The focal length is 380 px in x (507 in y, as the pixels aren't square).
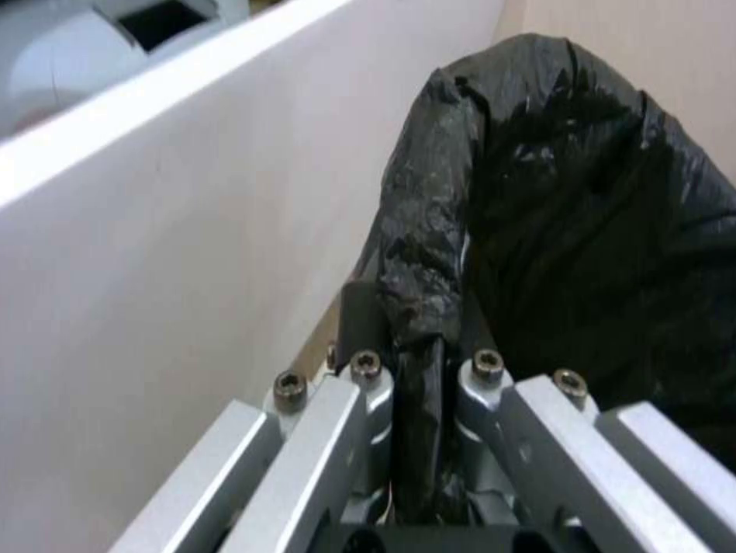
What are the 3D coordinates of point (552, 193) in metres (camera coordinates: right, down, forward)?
(0.084, -0.028, 0.172)

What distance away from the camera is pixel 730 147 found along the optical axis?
1.040m

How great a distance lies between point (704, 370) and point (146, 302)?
32.1 cm

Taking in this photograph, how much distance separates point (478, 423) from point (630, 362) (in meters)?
0.156

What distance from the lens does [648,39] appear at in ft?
3.316

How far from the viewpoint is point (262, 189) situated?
0.325 m

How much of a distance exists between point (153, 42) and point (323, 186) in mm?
375

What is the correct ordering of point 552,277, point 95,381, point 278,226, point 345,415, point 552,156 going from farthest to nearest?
point 278,226, point 95,381, point 552,277, point 552,156, point 345,415

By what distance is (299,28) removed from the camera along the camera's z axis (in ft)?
0.931

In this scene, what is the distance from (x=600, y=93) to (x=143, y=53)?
2.086ft

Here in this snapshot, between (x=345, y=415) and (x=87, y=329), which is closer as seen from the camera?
(x=345, y=415)

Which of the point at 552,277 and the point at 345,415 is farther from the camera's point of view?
the point at 552,277

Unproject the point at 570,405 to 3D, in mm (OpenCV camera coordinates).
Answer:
(42, 20, 78)

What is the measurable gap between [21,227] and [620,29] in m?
1.311

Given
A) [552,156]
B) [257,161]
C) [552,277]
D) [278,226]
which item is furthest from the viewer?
[278,226]

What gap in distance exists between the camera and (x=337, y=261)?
0.611 metres

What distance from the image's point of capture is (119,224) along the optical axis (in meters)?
0.204

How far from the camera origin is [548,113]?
146mm

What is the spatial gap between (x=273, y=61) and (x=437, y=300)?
224 millimetres

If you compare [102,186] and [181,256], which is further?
[181,256]

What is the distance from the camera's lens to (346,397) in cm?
8.4

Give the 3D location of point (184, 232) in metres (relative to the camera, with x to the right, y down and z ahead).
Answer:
(-0.125, -0.022, 0.255)

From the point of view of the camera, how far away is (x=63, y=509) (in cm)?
25.7
